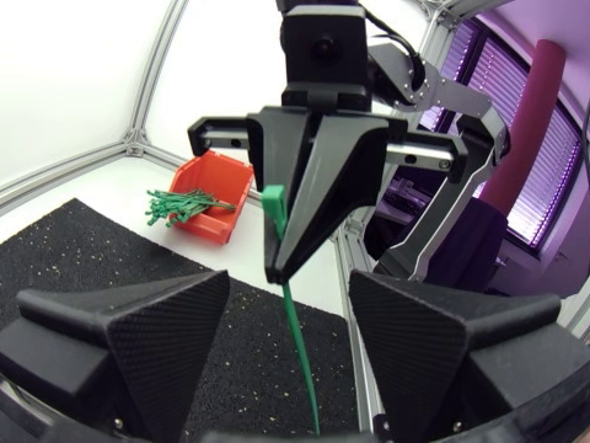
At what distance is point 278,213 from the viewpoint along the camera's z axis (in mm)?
88

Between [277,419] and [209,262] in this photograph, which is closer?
[277,419]

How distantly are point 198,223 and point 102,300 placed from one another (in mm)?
468

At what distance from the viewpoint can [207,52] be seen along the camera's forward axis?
0.651 m

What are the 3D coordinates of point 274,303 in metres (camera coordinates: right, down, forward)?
(-0.034, 0.140, 0.461)

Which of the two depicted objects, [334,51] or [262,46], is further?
[262,46]

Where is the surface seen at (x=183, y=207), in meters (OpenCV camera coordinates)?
(-0.187, -0.022, 0.443)

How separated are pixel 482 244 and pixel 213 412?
43.19 inches

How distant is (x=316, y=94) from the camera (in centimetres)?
13.7

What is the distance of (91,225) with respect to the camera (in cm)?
40.3

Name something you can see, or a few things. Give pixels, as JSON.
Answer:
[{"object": "green cable tie", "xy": [300, 341]}]

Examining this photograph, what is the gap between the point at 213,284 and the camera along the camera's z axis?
9.6 centimetres

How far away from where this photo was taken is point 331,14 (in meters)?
0.110

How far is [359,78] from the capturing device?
13.6 centimetres

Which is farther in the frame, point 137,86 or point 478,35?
point 478,35

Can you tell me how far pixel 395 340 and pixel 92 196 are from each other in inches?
24.82

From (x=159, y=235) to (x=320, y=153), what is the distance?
47.3 cm

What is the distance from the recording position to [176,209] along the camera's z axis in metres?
0.416
